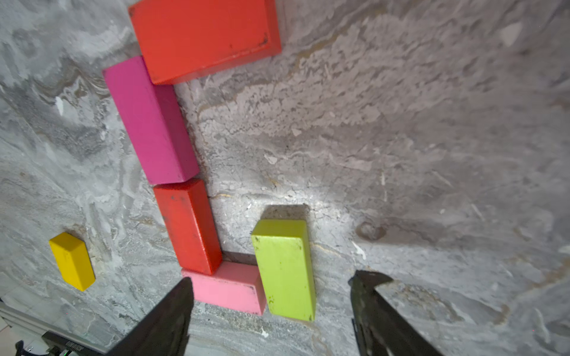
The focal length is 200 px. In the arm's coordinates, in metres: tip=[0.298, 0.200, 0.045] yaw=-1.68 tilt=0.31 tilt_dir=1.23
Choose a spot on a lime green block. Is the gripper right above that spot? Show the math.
Lime green block: pixel (283, 268)
Spot straight below the gripper: (284, 261)
Error right in the picture ≈ 0.000 m
Error up in the picture ≈ -0.005 m
Picture right, in the arm's axes = (cos(yaw), sin(yaw)) = (cos(-1.68), sin(-1.68)) = (-0.109, -0.994)
Picture up, in the arm's axes = (-sin(yaw), cos(yaw)) = (0.994, -0.109)
Move = error right * picture right + error up * picture up = 0.000 * (-0.109, -0.994) + (-0.005) * (0.994, -0.109) = (-0.005, 0.001) m
Goal = tip + move = (0.298, 0.200) + (-0.005, 0.001) = (0.293, 0.201) m
Length of the move = sqrt((-0.005)^2 + 0.001^2) = 0.005 m
Lined up (within 0.02 m)? 0.005 < 0.02, so yes
